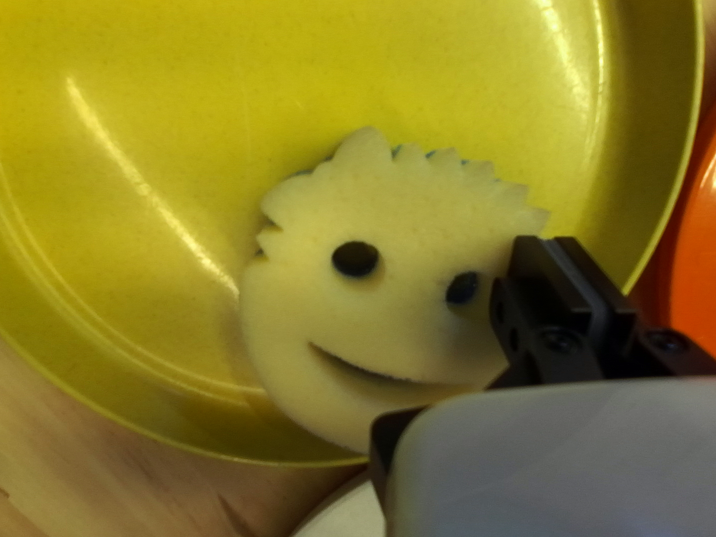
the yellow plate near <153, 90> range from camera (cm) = 18.0
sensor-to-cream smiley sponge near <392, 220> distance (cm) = 16.0
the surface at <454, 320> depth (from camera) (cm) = 16.5
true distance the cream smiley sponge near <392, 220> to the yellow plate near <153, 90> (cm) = 9.5
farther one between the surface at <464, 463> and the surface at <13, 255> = surface at <13, 255>
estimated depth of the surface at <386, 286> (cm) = 16.4
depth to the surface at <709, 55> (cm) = 19.8
